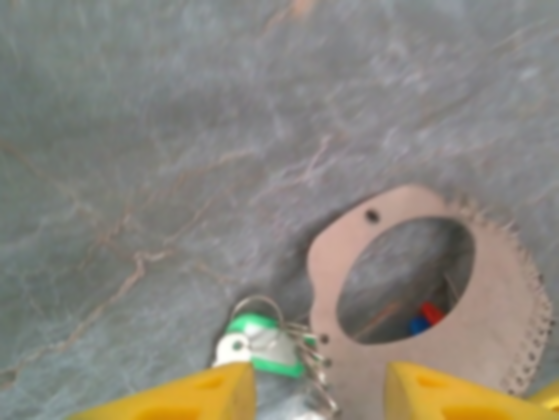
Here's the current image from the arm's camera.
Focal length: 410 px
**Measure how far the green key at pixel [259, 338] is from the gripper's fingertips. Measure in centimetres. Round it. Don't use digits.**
nine centimetres

